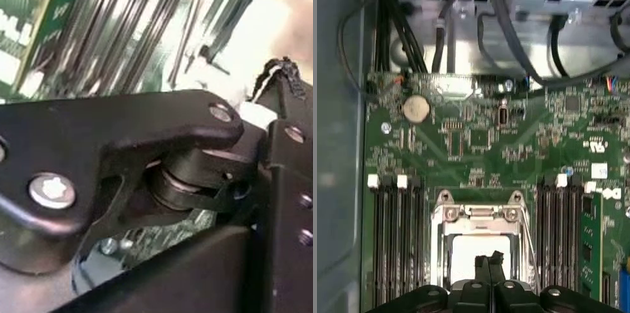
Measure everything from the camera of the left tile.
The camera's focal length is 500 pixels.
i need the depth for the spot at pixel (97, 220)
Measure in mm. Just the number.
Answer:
104
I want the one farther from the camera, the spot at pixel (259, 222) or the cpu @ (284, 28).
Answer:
cpu @ (284, 28)
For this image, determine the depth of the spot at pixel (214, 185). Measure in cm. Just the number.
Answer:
11.6
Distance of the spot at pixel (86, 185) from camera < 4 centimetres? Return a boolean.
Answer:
false
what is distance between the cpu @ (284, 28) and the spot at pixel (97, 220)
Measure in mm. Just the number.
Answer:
107
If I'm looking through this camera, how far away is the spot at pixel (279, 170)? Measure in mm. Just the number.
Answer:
99
